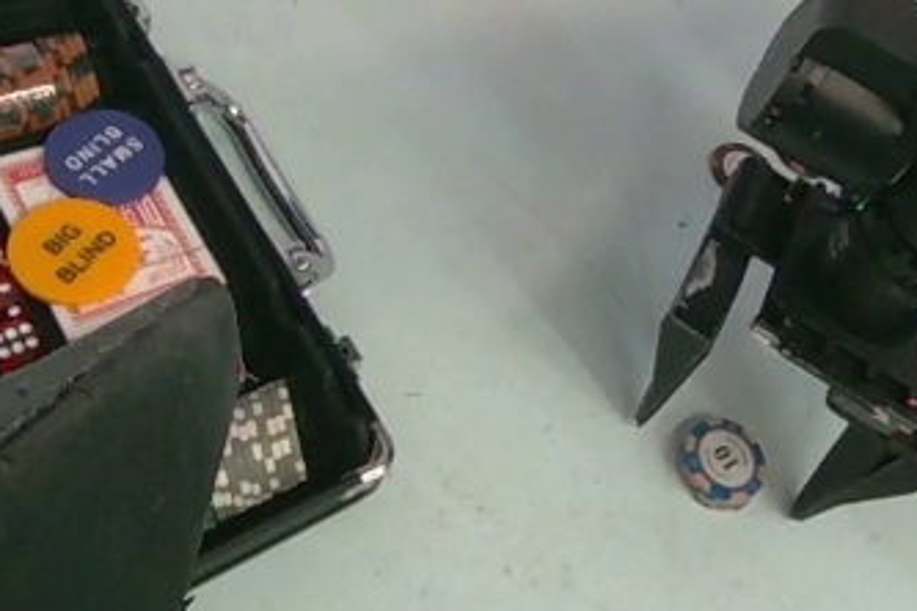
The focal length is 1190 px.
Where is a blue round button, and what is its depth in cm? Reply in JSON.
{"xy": [100, 155], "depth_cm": 49.5}
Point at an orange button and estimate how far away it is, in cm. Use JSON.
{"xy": [75, 238], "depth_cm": 47.0}
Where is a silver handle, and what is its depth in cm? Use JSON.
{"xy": [304, 251], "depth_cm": 52.0}
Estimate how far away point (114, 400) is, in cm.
11.0
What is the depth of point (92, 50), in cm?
51.9
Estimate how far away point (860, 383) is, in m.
0.48
